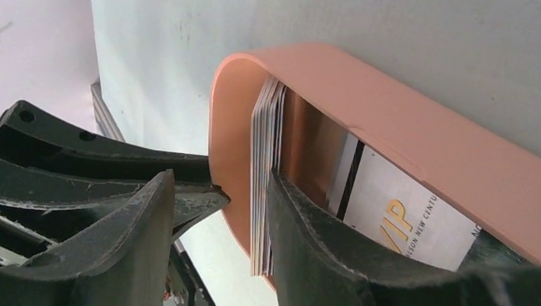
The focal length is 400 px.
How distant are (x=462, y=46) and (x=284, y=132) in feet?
0.236

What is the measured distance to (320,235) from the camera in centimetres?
9.0

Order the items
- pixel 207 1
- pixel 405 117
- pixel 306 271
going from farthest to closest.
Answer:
pixel 207 1 → pixel 405 117 → pixel 306 271

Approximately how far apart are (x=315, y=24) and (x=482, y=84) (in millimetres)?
77

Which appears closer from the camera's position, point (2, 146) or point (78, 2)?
point (2, 146)

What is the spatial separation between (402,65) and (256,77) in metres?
0.057

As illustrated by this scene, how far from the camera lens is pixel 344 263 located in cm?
7.3

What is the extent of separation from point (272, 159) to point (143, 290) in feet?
0.298

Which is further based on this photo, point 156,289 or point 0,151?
point 0,151

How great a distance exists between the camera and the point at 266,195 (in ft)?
0.584

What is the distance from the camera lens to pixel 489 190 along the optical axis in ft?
0.345

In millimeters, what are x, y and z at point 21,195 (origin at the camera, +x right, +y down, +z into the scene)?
(-115, 20, 174)

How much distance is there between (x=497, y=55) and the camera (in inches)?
4.80

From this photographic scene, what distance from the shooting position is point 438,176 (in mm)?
107

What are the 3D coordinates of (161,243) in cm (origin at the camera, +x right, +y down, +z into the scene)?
(-3.1, 2.5, 11.1)

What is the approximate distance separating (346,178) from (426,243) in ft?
0.130

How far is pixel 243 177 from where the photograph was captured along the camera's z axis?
20.4 centimetres

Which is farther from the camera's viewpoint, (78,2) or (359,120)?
(78,2)

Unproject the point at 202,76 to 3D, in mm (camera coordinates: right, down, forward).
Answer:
(-50, -56, 289)

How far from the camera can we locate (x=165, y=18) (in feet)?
1.044

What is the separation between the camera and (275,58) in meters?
0.151

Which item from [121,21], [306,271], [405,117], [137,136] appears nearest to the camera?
[306,271]

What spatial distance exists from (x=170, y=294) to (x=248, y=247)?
35.3 cm
